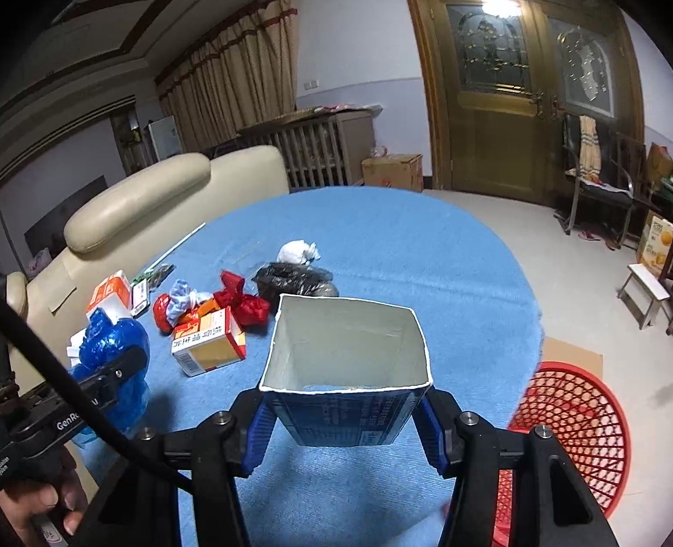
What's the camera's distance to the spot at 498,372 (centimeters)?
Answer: about 21.3cm
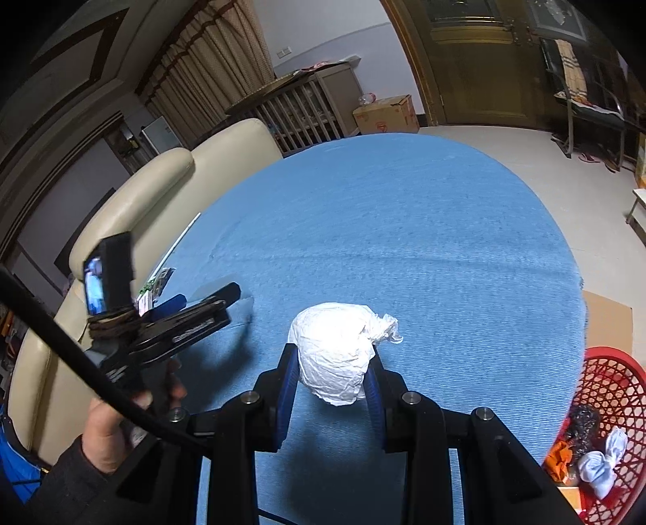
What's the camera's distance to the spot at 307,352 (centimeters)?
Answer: about 11.5cm
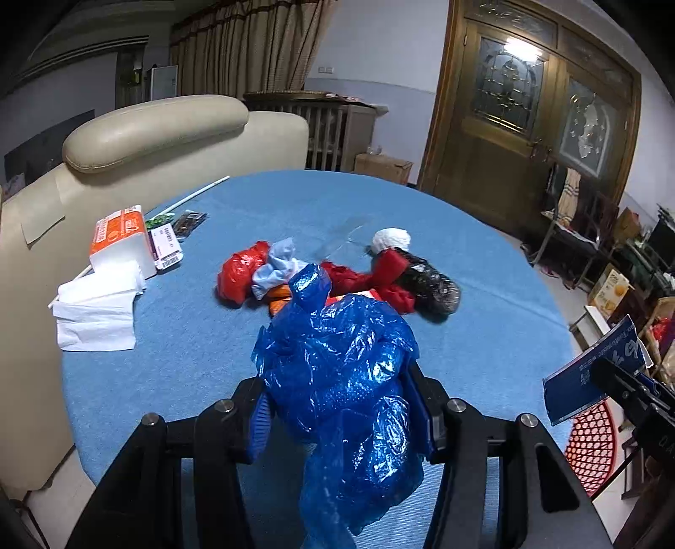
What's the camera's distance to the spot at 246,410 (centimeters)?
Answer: about 7.5cm
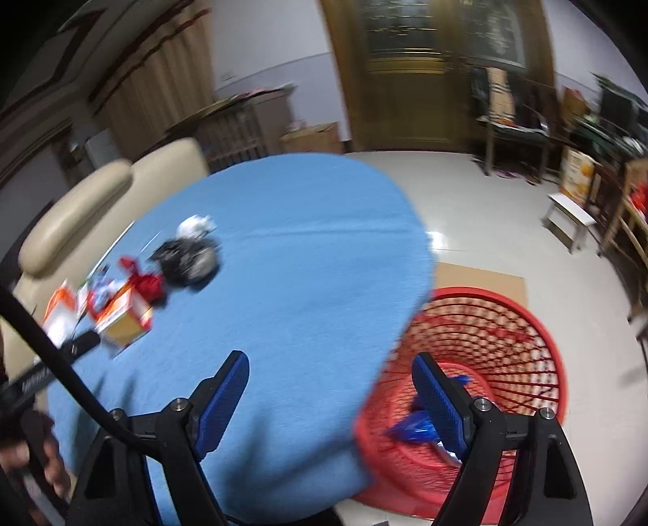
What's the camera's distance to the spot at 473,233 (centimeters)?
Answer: about 116.6cm
